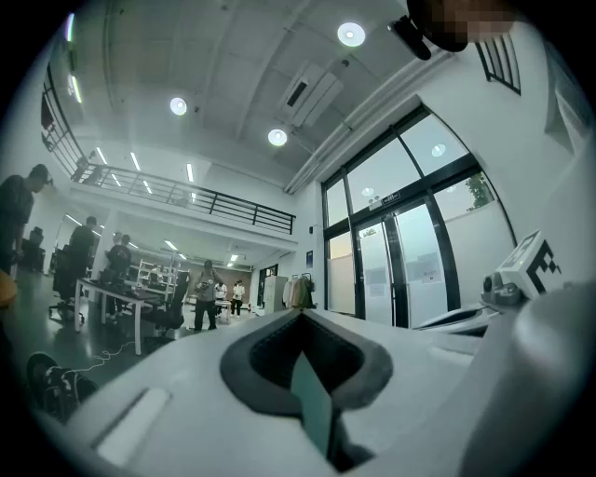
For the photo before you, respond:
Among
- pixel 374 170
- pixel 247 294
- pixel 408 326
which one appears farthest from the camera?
pixel 247 294

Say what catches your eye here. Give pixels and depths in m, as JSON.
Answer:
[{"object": "black-railed balcony", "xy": [187, 198], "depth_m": 3.124}]

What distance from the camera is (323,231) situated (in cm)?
361.6

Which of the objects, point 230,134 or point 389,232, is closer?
point 389,232

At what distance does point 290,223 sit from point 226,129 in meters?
3.894

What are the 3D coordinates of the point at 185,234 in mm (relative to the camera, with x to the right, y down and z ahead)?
(-3306, -149, 3439)

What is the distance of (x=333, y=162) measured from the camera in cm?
343.0

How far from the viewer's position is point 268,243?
3776 millimetres

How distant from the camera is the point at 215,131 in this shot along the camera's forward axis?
144.08 inches

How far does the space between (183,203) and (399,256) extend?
16.150 ft

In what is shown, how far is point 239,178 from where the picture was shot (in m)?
4.166

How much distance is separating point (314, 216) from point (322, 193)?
90.4 centimetres

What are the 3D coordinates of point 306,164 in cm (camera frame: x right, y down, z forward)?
(21.8, -219.0, 380.3)

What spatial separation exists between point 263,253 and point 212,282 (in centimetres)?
312.3

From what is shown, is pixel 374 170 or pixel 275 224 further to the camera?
pixel 275 224

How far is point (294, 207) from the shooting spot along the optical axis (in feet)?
15.940

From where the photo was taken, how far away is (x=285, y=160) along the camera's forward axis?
467.0 centimetres

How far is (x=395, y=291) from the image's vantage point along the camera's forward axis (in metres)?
1.845
